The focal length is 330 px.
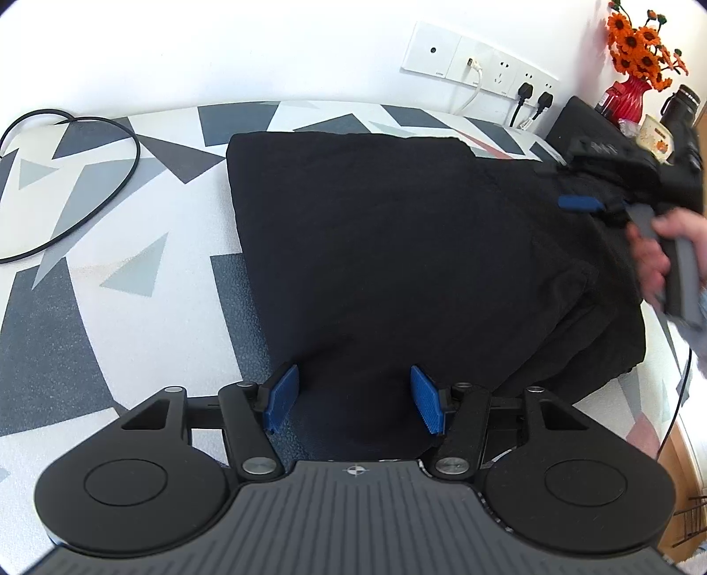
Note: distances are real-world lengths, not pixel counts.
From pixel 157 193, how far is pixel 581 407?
39.3 cm

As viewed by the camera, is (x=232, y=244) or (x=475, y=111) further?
(x=475, y=111)

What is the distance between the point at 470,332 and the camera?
0.20 m

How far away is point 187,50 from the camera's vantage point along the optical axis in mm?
281

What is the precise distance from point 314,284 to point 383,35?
403mm

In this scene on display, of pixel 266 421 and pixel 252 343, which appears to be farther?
pixel 252 343

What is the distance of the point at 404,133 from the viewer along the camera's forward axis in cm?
40.1

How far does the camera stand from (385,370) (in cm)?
17.0

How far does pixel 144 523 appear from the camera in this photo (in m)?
0.04

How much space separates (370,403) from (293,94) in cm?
41.5

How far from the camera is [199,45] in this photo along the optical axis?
0.930 ft

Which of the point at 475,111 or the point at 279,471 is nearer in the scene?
the point at 279,471

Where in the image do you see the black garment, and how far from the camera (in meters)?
(398, 248), 0.219 meters

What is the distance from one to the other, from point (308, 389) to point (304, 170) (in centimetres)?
17.0

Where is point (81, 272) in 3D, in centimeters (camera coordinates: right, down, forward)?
(-19.4, -1.4, 17.6)

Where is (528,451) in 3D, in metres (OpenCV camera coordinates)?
(0.039, 0.036, 0.060)

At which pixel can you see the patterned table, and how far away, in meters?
(111, 266), 0.186 meters

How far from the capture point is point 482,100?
20.28 inches

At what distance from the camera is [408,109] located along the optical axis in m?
0.47
